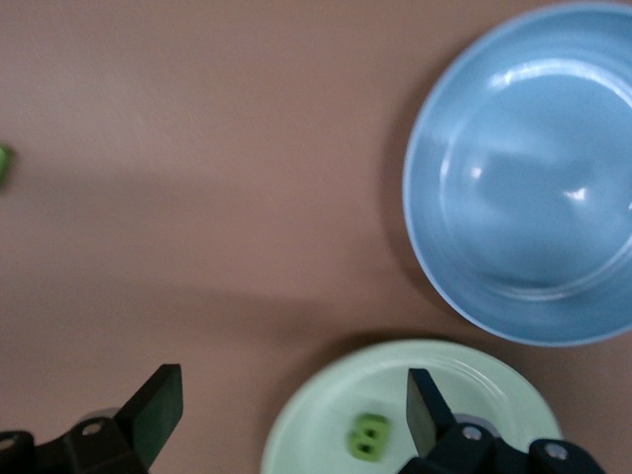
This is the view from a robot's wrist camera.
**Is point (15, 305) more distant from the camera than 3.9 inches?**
Yes.

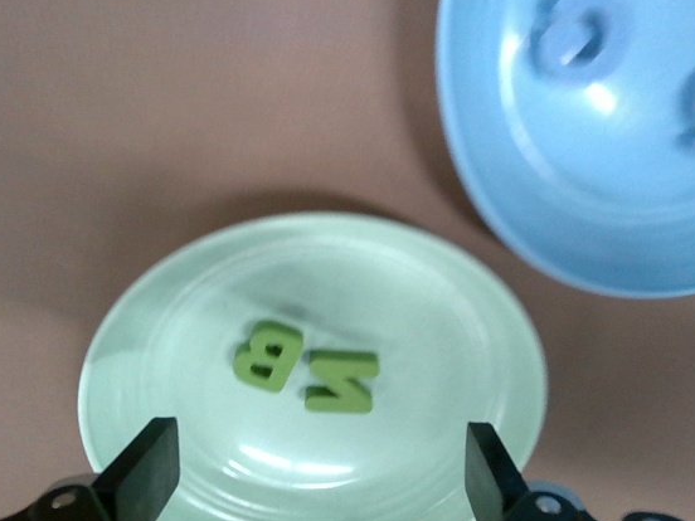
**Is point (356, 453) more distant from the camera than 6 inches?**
Yes.

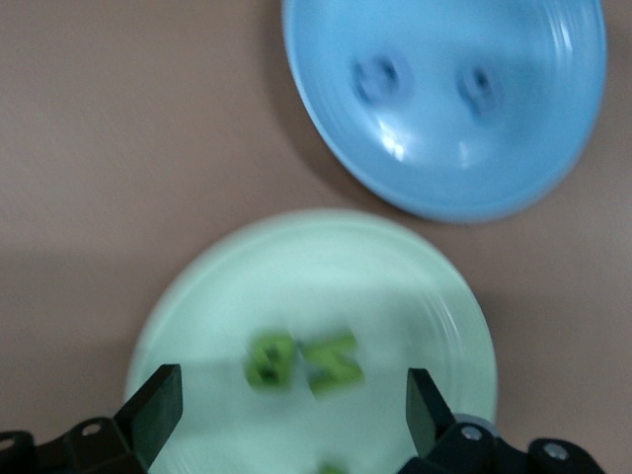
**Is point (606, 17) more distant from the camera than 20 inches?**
No.

